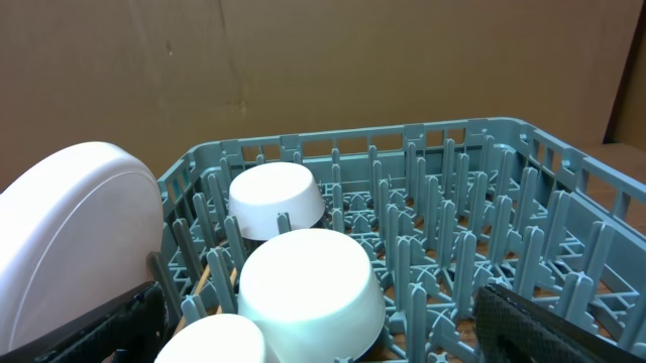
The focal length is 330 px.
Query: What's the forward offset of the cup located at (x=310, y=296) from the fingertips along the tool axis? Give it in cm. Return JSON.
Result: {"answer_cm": 9.1}
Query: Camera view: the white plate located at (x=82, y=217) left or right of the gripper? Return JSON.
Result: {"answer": "left"}
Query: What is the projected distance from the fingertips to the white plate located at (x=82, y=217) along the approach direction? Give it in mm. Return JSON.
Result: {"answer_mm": 80}
